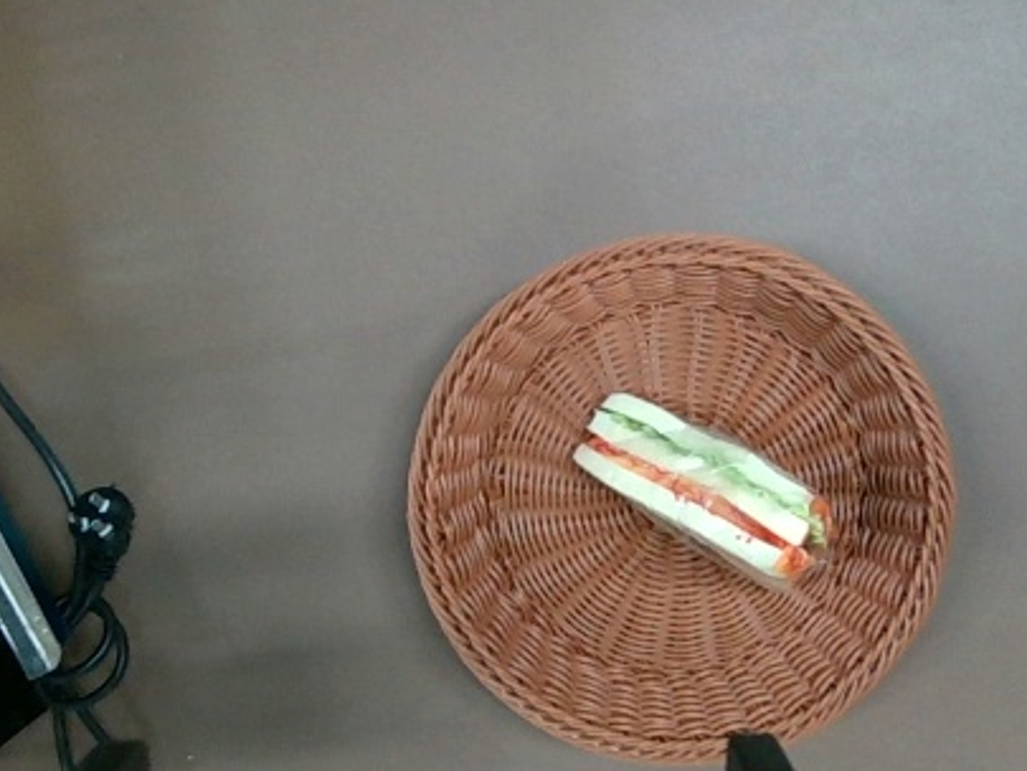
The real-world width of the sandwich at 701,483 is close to 5.1cm.
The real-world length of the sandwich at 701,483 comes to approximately 14.5cm.
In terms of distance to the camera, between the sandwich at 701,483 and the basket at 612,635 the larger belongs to the basket.
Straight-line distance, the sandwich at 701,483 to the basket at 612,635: 13.6cm.
